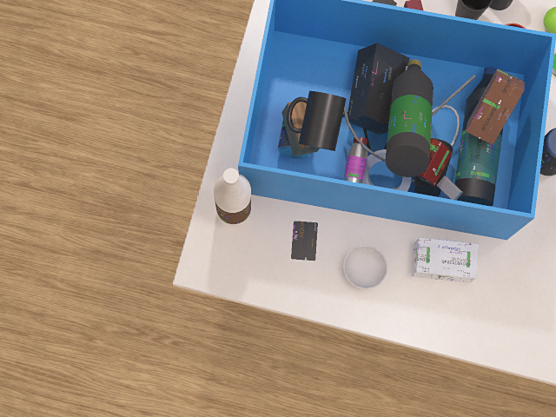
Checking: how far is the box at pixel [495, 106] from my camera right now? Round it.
approx. 2.0 meters

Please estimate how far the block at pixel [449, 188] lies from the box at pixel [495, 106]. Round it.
approx. 0.2 meters

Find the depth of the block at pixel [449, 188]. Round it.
approx. 2.1 meters

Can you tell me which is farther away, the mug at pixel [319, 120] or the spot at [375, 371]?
the spot at [375, 371]

